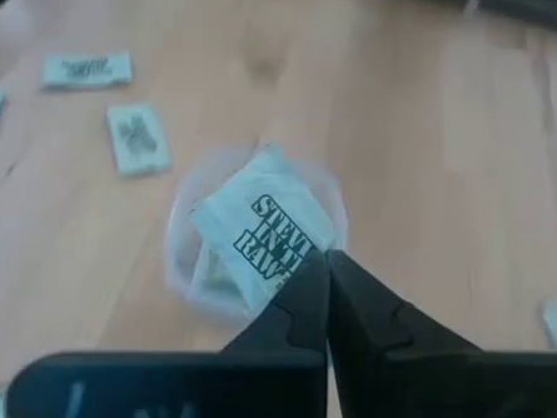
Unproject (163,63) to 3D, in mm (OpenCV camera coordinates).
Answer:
(-91, -115, 321)

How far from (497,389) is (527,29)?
0.531m

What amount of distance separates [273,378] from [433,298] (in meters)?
0.246

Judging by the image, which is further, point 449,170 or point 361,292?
point 449,170

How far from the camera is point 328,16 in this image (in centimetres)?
39.2

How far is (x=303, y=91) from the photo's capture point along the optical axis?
13.02 inches

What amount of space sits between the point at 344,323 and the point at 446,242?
226 mm

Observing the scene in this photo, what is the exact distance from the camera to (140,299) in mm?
223

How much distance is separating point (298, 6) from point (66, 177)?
27.1 cm

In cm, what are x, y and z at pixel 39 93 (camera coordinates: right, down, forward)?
(-16.8, -8.1, 28.5)

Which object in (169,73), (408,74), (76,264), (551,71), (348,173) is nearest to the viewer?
(76,264)

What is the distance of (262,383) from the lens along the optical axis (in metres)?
0.033

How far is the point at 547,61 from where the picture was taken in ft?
1.369

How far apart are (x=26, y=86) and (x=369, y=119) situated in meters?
0.256

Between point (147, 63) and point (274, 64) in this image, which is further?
point (274, 64)

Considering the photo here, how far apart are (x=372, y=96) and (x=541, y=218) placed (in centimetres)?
16.3

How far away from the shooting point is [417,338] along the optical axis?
63 mm

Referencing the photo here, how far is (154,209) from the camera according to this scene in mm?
253

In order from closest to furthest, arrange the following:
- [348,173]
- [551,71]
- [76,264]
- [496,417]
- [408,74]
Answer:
1. [496,417]
2. [76,264]
3. [348,173]
4. [408,74]
5. [551,71]

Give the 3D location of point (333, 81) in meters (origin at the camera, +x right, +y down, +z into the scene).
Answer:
(0.047, -0.108, 0.343)

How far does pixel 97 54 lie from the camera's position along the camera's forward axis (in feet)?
1.028

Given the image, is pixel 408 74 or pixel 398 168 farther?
pixel 408 74

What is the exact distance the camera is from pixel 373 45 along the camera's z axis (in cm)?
38.0
